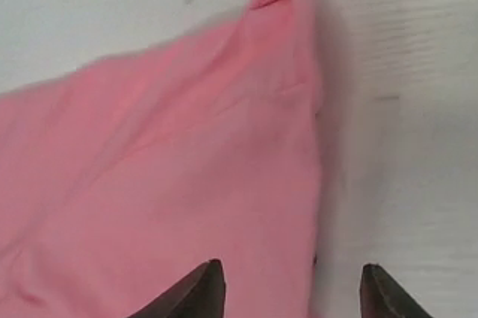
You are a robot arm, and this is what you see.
the pink cloth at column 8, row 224 lateral offset from jaws ... left by 16.0cm
the pink cloth distance from lens ... 31.3cm
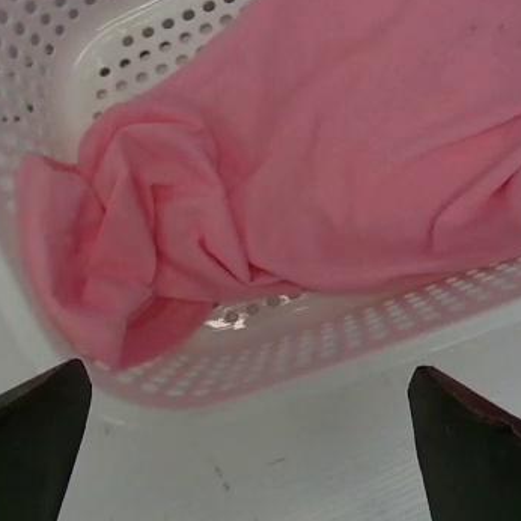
the white perforated plastic basket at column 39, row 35 lateral offset from jaws ... left by 11.2cm
the white perforated plastic basket distance from lens ... 29.4cm
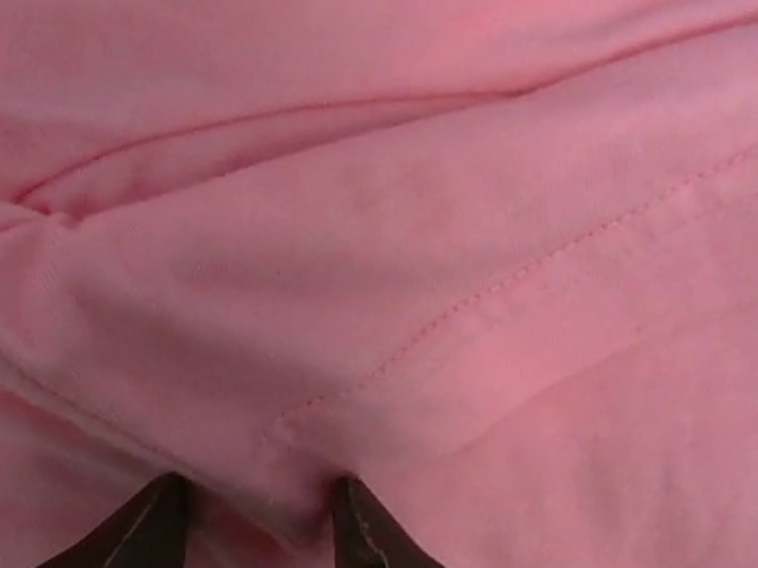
the pink cloth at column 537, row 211 lateral offset from jaws ... right by 4.4cm
the pink cloth distance from lens ... 12.6cm
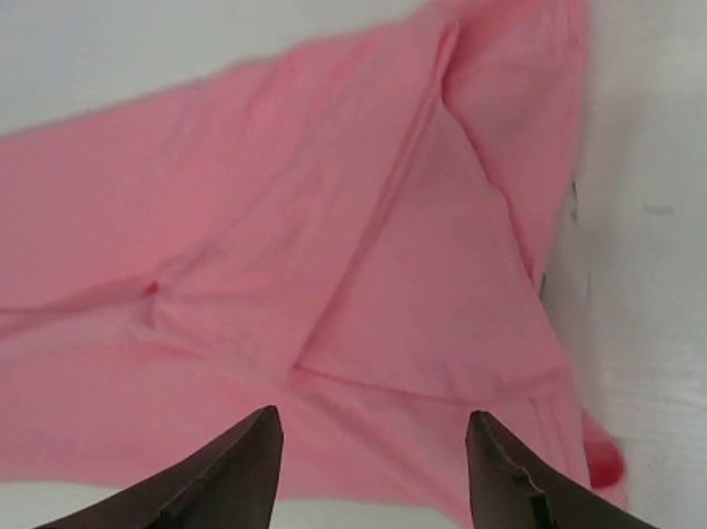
the pink cloth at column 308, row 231 lateral offset from jaws ... left by 3.5cm
the pink cloth distance from lens ... 27.9cm
